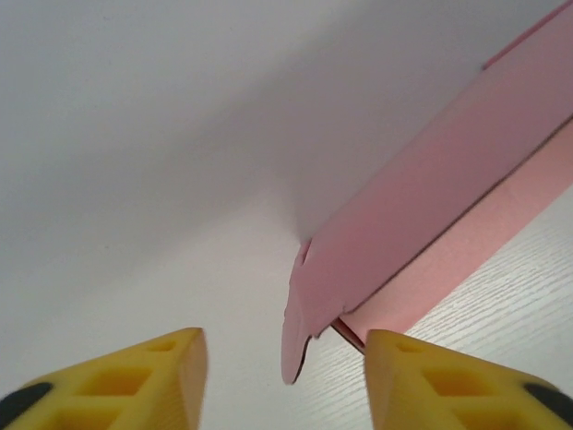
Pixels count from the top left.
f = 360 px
Q: Along the viewing direction, how far away is pixel (274, 93)? Give it in mm.
A: 216 mm
Q: From the camera's point of view, is pixel (178, 297) or pixel (441, 354) farther away?
A: pixel (178, 297)
Q: Estimate how far from the lens pixel (31, 180) is. Give it in mm.
A: 229 mm
Q: How far back from the lens is pixel (439, 317)? Give it in mm.
A: 218 mm
